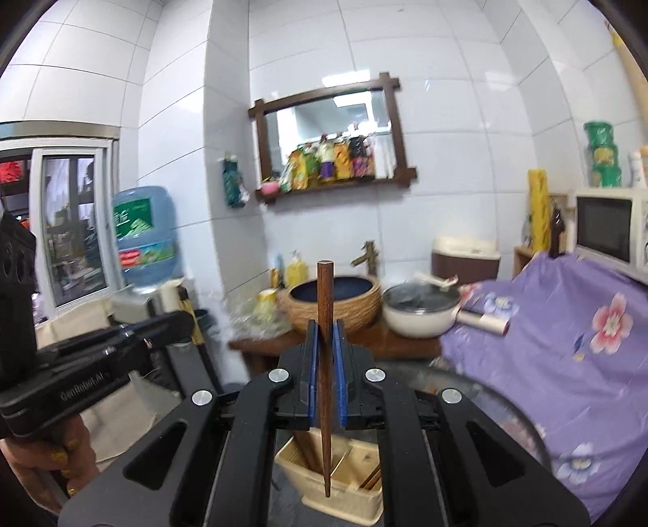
Q: Depth difference? the spot at pixel 205,231 vs. the spot at pixel 294,377. Measure in cm.
A: 82.8cm
Q: How far into the scene is the spot at pixel 431,234, counting from the camera (cm)?
A: 108.3cm
Q: 46cm — is the spot at pixel 413,243 closer than that to the camera?
A: Nope
Q: what is distance of the spot at pixel 438,429 to the camera
Measure in cm.
A: 6.0cm
